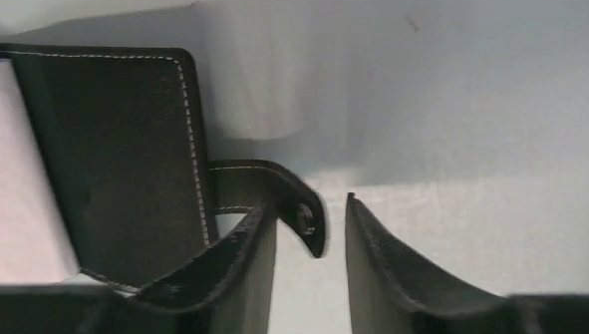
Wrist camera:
* **the spot at pixel (390, 58) z distance from camera:** 14 cm
* **the spot at pixel (130, 264) z distance from camera:** 18 cm
* **the spot at pixel (264, 132) z distance from camera:** 16 cm
* **the spot at pixel (105, 175) z distance from camera:** 17 cm
* **the spot at pixel (184, 29) z distance from camera:** 15 cm
* **the spot at pixel (406, 104) z distance from camera:** 14 cm
